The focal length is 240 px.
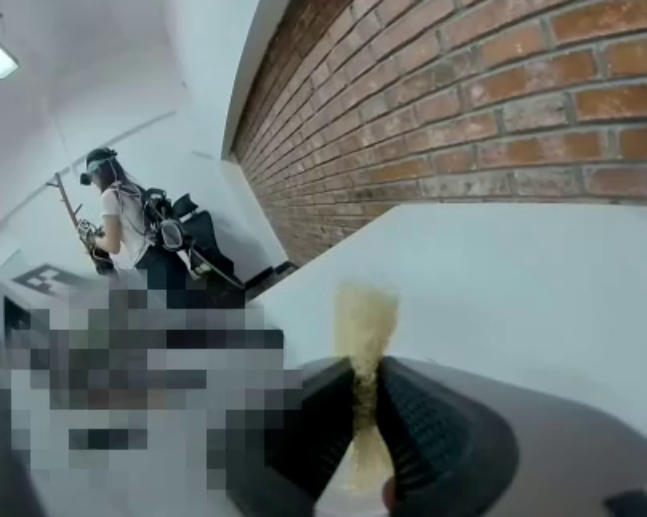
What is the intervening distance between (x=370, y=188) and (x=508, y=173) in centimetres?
44.9

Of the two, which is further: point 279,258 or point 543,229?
point 279,258

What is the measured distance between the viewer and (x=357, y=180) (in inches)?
30.97

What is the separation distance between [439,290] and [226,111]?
1.441 m

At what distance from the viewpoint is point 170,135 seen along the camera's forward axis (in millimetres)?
2207

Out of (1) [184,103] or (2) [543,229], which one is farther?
(1) [184,103]

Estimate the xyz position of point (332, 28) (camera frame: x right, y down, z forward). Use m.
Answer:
(-0.002, -0.604, 0.481)

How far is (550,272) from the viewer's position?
203mm

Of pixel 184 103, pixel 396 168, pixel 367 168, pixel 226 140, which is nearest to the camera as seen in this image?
pixel 396 168

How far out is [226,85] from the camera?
989 mm

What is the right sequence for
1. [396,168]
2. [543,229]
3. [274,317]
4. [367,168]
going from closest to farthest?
[543,229] < [274,317] < [396,168] < [367,168]

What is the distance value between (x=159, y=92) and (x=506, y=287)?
3229 millimetres

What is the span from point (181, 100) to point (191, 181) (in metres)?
0.902

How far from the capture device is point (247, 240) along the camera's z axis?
2.673 meters

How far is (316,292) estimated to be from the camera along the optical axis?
438mm

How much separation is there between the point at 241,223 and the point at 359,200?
6.713ft

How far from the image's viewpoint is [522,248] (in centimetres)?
26.0

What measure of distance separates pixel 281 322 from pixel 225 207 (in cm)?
243.7

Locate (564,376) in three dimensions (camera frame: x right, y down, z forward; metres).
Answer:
(0.176, 0.097, 0.120)

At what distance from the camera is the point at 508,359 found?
0.534 ft

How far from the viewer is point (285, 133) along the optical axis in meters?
1.074

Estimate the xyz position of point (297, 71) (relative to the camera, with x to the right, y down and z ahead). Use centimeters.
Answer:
(-11.6, -65.1, 71.7)

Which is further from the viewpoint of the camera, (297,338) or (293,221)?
(293,221)
